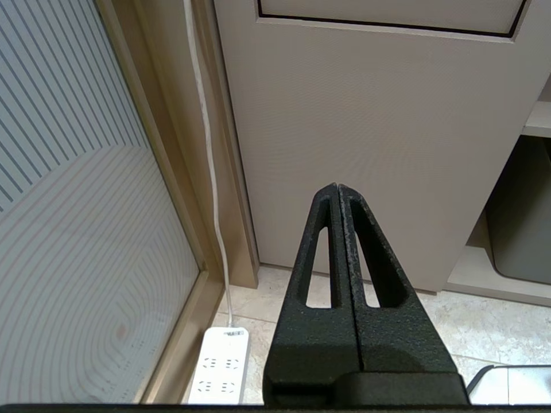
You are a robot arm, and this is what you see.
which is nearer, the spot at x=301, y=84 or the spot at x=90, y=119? spot at x=90, y=119
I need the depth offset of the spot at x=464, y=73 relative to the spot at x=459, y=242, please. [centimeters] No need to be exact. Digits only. -22
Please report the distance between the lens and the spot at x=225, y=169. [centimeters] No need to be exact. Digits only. 63
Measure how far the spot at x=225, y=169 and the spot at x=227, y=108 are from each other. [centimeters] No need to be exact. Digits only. 10
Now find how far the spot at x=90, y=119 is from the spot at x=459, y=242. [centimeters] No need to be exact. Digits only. 62
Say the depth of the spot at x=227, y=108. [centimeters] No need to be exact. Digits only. 57
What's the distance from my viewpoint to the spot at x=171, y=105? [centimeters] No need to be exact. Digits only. 53
